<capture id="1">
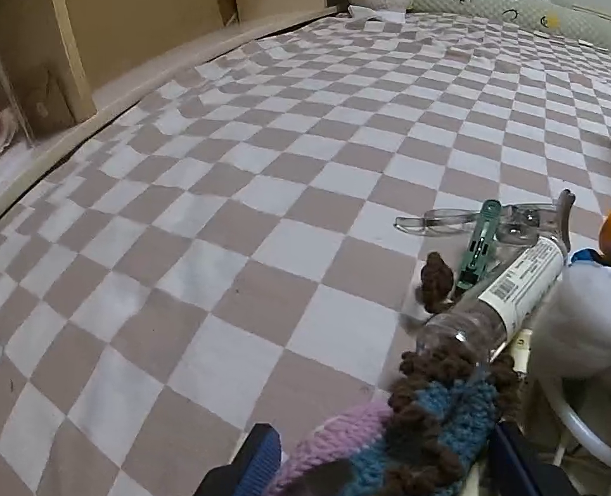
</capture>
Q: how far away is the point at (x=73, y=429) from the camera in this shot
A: The depth at the point at (x=73, y=429) is 127 mm.
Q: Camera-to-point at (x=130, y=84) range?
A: From the lens, the point at (x=130, y=84) is about 498 mm away.
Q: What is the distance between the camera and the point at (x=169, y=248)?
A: The depth of the point at (x=169, y=248) is 207 mm.
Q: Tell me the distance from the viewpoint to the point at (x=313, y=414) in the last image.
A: The point at (x=313, y=414) in the last image has a depth from the camera of 125 mm.
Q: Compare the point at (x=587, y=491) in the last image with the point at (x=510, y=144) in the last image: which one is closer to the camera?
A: The point at (x=587, y=491) in the last image and the point at (x=510, y=144) in the last image differ in depth, and the closer of them is the point at (x=587, y=491) in the last image.
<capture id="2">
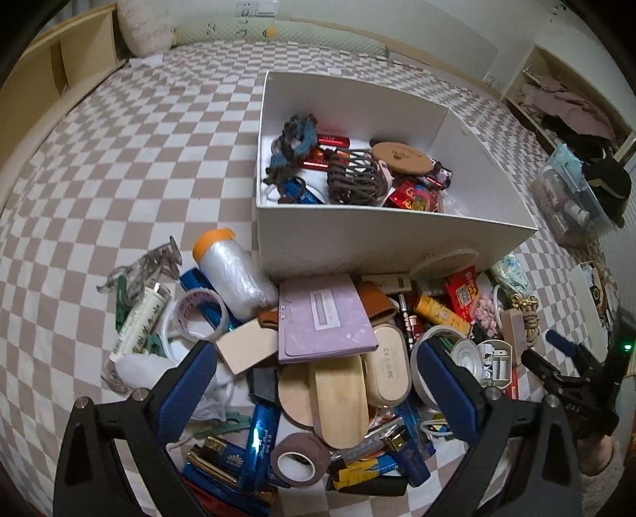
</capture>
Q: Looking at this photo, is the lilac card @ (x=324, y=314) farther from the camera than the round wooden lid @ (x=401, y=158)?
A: no
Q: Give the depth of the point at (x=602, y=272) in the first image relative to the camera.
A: Relative to the camera, the point at (x=602, y=272) in the first image sits at a depth of 93 mm.
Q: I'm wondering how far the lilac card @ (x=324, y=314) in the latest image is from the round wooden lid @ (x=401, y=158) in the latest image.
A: The actual distance between the round wooden lid @ (x=401, y=158) in the latest image and the lilac card @ (x=324, y=314) in the latest image is close to 277 mm.
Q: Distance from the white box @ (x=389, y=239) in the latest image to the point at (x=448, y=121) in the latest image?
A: The actual distance between the point at (x=448, y=121) in the latest image and the white box @ (x=389, y=239) in the latest image is close to 321 mm.
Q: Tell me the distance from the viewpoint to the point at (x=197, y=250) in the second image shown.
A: The camera sees the point at (x=197, y=250) in the second image shown at a depth of 201 mm.
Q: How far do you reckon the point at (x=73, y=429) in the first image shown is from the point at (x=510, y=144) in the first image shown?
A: A string stretched from the point at (x=73, y=429) in the first image shown to the point at (x=510, y=144) in the first image shown would measure 366 mm.
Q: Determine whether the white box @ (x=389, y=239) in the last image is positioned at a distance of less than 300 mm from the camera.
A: yes
